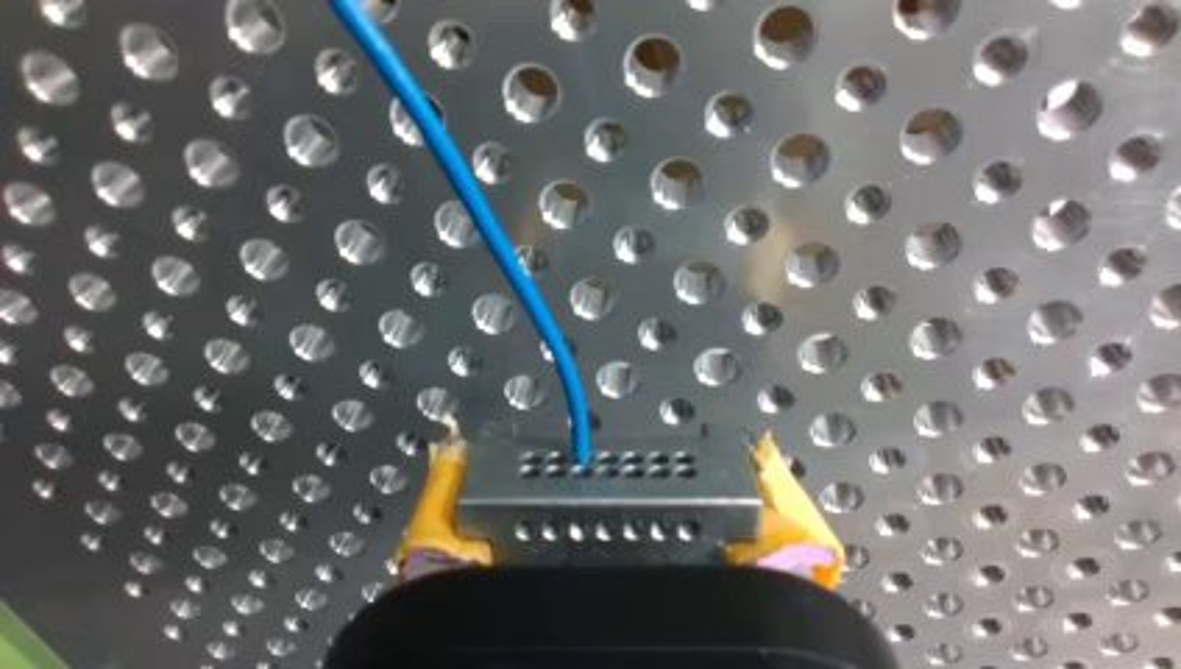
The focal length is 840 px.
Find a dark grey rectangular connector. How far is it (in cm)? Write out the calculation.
Location: (653, 508)
Opposite edges: (460, 502), (758, 499)
Size in the image = √((758 - 460)² + (502 - 499)²) = 298 px
True size ≈ 4.0 cm
Depth = focal length × true size / size in the image = 840 × 4.0 / 298 = 11.3 cm
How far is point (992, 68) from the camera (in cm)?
12.7
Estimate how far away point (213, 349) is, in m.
0.18
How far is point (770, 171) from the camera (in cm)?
14.0
